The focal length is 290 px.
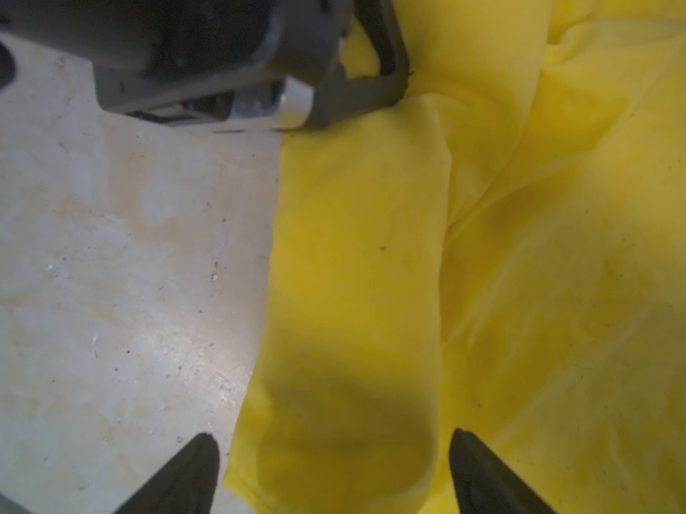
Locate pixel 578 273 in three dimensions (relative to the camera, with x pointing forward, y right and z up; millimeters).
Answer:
(173, 139, -10)

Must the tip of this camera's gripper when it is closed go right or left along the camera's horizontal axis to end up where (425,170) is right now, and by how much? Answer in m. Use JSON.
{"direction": "right", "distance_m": 0.028}

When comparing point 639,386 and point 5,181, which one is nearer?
point 5,181

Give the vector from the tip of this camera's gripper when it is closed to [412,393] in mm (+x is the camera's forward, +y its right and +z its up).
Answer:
(7, 22, 9)

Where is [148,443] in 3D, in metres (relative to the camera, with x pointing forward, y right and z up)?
(0.160, -0.113, -0.101)

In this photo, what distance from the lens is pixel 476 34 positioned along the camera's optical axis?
0.12 m

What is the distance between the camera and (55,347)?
0.16 m

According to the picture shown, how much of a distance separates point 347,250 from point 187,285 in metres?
0.11

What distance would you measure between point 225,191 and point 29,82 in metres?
0.12

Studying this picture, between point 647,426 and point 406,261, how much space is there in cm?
20.6

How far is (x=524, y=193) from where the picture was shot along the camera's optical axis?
6.39 inches

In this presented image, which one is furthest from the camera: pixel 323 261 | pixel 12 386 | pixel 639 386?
pixel 639 386

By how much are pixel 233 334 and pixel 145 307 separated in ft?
0.17

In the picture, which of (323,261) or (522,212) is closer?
(323,261)

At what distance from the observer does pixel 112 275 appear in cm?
16.0

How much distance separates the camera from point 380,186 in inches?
4.17

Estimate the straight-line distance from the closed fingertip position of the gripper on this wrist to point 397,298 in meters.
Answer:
0.04

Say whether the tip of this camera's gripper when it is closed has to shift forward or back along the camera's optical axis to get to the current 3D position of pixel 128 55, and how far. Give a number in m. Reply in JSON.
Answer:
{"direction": "back", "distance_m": 0.030}

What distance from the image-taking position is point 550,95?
146 millimetres

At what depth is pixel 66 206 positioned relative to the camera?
0.16 meters

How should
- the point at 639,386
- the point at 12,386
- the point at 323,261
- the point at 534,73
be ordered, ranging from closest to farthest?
1. the point at 323,261
2. the point at 534,73
3. the point at 12,386
4. the point at 639,386

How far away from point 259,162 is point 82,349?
5.55 inches

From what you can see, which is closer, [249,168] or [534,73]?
[534,73]

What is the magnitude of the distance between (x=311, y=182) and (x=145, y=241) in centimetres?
11.6

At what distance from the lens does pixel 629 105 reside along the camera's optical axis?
141mm

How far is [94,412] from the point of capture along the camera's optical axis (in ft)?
0.52

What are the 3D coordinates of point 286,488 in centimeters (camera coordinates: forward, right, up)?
(9.6, -2.0, -7.4)
